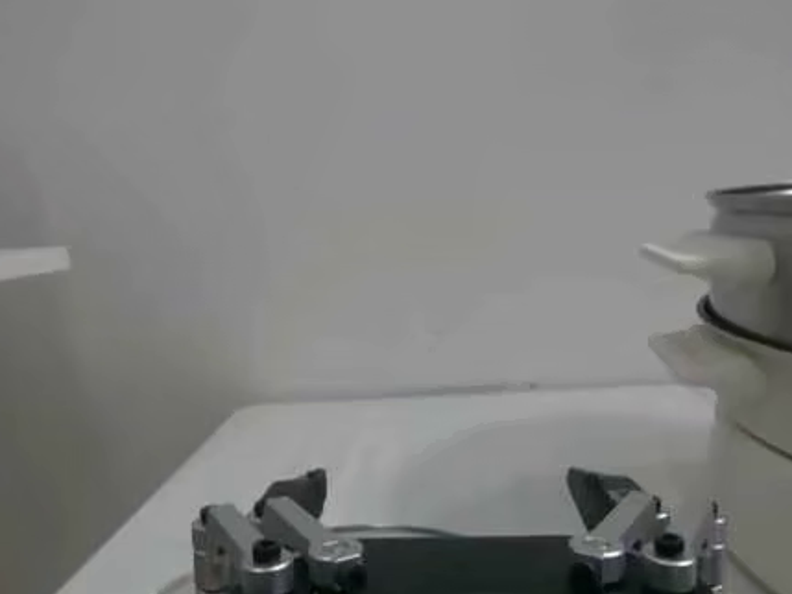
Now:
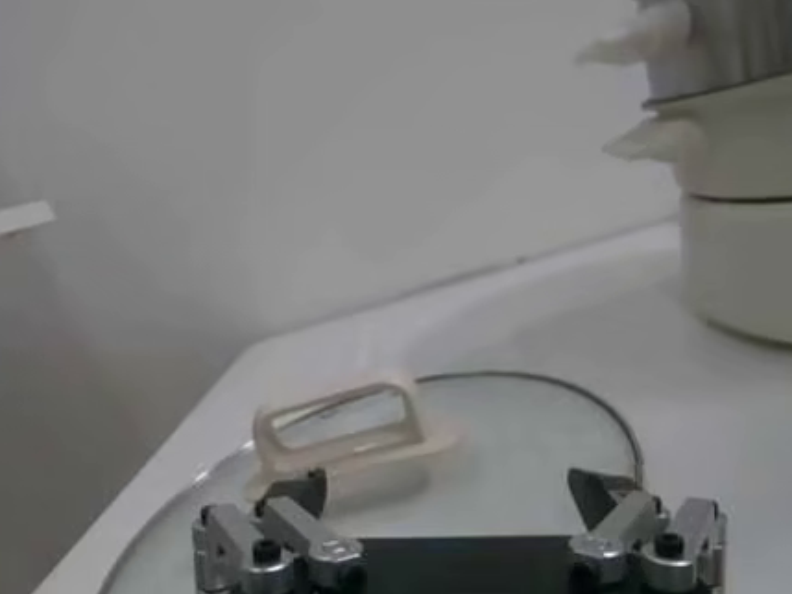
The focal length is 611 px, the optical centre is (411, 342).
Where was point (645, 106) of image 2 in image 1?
[700, 313]
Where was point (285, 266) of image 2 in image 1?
[297, 338]
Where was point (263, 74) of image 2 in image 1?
[319, 151]
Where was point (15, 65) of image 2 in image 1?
[77, 87]
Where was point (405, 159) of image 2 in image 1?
[441, 263]
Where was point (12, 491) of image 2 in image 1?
out of view
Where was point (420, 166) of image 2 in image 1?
[454, 273]
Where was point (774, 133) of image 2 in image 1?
out of view
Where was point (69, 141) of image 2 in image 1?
[111, 169]
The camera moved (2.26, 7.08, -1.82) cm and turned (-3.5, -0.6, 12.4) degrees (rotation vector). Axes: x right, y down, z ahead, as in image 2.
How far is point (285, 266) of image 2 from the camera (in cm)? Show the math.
Same point in image 1: (297, 338)
Lens distortion: small
Without the rotation = (297, 338) rotated by (3.5, 0.6, -12.4) degrees = (301, 325)
Parallax in y = 325 - 266 = 59 px
Pixels from centre = 325 - 342 = -17 px
Depth = (focal length × move down - pixels from centre × move ahead) / parallax = (611 × 7.08 - (-17) × (-1.82)) / 59 = (4325.88 - 30.94) / 59 = 4294.94 / 59 = 72.8 cm
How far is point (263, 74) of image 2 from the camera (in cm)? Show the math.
Same point in image 1: (319, 151)
Lens distortion: small
Without the rotation = (319, 151) rotated by (3.5, 0.6, -12.4) degrees = (280, 134)
Parallax in y = 134 - 74 = 60 px
Pixels from centre = 134 - 342 = -208 px
Depth = (focal length × move down - pixels from centre × move ahead) / parallax = (611 × 7.08 - (-208) × (-1.82)) / 60 = (4325.88 - 378.56) / 60 = 3947.32 / 60 = 65.8 cm
